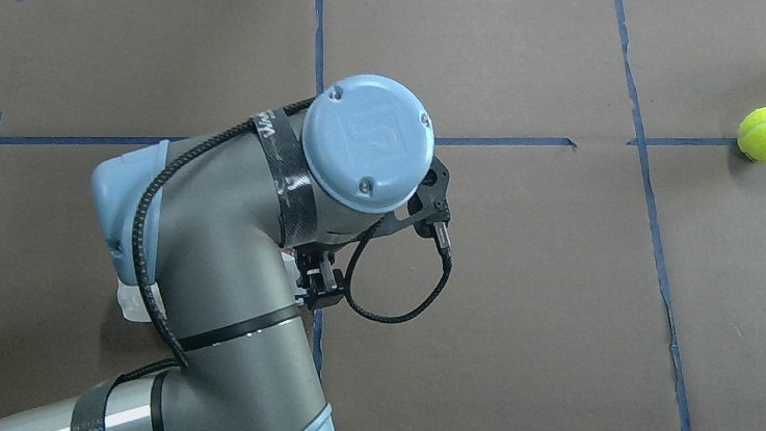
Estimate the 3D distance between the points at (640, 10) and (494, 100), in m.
0.247
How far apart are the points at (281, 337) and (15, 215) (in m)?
0.576
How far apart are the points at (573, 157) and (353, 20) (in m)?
0.336
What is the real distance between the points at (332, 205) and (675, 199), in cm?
60.6
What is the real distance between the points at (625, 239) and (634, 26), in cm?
30.5
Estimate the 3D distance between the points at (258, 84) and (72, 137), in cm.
23.9
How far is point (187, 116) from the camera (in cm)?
90.5
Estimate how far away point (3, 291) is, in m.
0.825
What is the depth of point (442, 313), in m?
0.823
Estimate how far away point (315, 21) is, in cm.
95.8
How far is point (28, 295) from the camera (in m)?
0.824
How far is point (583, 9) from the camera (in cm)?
97.2
